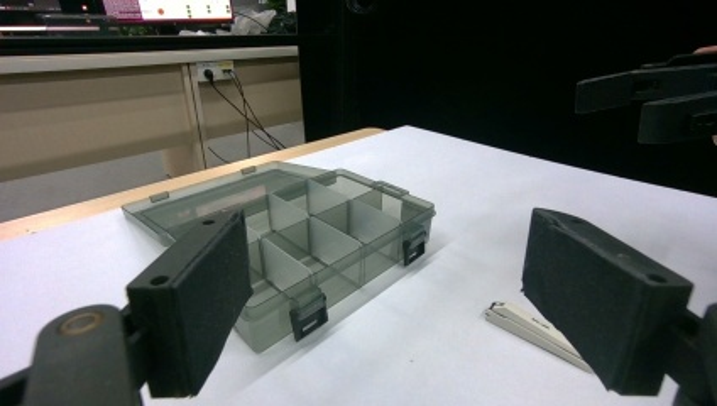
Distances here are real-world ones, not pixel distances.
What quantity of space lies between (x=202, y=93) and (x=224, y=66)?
10.8 centimetres

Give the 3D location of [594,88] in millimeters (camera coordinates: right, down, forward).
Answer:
(176, -86, 273)

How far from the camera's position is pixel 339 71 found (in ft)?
3.735

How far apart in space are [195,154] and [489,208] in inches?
40.34

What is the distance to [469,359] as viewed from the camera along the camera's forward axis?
23.6 centimetres

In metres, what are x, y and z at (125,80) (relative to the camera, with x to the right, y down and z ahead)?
(-0.644, -0.340, 1.008)

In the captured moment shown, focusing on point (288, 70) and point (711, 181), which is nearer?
point (711, 181)

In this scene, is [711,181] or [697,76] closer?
[697,76]

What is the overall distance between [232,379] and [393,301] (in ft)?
0.409

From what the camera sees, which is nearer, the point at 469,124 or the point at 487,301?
the point at 487,301

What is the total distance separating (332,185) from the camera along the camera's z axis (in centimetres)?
41.3

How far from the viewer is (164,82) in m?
1.061

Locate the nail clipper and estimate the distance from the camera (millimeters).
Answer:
[530, 325], 263 millimeters

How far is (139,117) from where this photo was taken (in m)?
1.057

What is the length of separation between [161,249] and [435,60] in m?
0.844

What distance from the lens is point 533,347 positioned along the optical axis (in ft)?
0.808

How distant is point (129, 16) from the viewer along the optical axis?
1.198 metres

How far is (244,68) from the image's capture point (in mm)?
1175
